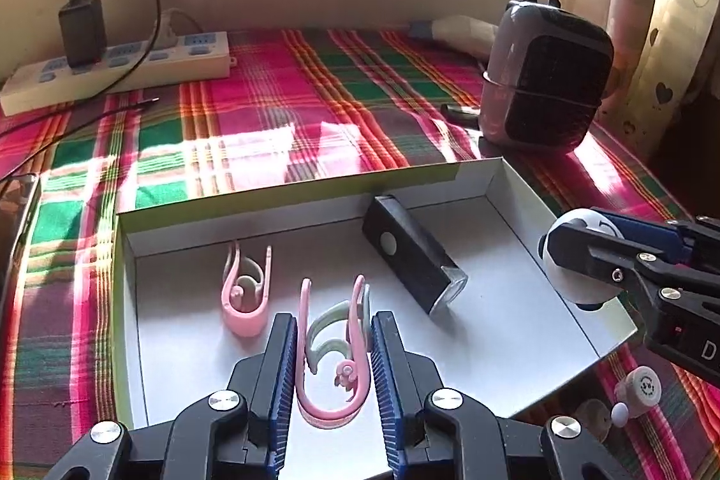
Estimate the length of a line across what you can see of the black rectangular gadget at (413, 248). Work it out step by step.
True size ~ 2.9 cm
Edge pixels: (390, 268), (431, 234)
Size in the image = sqrt((431 - 390)**2 + (268 - 234)**2) = 53 px
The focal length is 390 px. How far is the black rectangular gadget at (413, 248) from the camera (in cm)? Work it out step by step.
Distance = focal length * true size / size in the image = 390 * 2.9 / 53 = 21.3 cm
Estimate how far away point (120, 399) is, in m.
0.116
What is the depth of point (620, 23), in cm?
34.9
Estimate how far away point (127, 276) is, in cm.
17.4
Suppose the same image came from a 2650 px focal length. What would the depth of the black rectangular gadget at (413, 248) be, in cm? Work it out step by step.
Distance = focal length * true size / size in the image = 2650 * 2.9 / 53 = 145.0 cm
